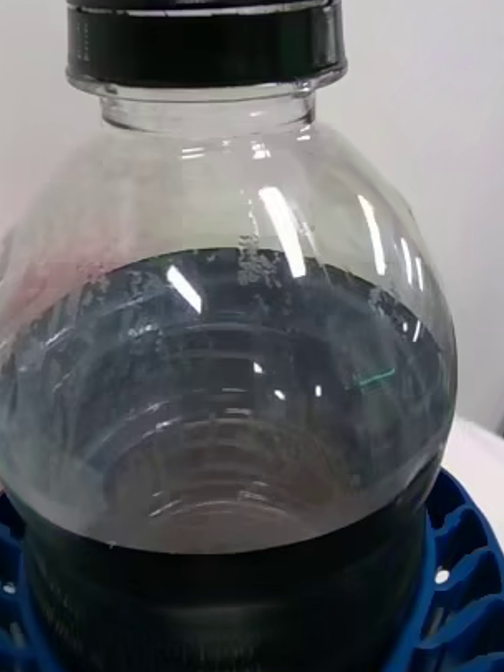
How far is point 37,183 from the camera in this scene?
0.48m

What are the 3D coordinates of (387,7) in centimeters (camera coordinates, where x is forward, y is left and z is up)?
(67.0, -14.6, 35.3)

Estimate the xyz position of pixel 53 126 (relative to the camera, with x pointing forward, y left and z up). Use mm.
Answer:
(474, 150, 158)

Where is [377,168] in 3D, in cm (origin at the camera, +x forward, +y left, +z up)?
(77.6, -15.1, 20.3)

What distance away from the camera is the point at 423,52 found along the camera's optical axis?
747 millimetres

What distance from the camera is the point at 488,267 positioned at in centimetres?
113.5

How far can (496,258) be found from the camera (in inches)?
45.18

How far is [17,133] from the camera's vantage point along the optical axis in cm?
45.7

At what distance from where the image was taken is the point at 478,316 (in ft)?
3.90

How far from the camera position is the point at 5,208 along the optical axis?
476 millimetres

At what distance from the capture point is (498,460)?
2.784 feet

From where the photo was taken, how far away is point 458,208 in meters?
0.97
